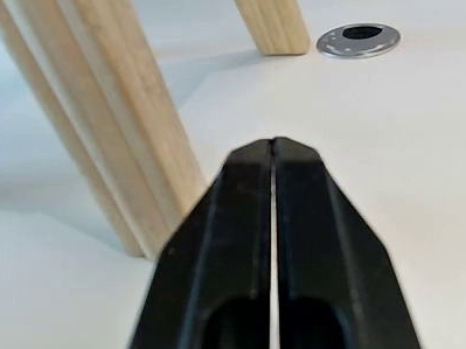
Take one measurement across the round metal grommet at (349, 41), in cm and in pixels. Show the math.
Actual size ≈ 5.8 cm
Edges: (317, 41), (398, 41)
Size in pixels = 398 − 317 = 81 px
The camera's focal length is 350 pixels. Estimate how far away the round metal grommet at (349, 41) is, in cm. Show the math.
Distance from the camera = focal length × actual size ÷ size in pixels = 350 × 5.8 ÷ 81 = 25.1 cm
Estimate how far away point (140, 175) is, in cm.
11.6
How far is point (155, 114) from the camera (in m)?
0.11
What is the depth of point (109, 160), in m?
0.11
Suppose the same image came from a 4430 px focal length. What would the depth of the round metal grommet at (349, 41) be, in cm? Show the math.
Distance from the camera = focal length × actual size ÷ size in pixels = 4430 × 5.8 ÷ 81 = 317.2 cm
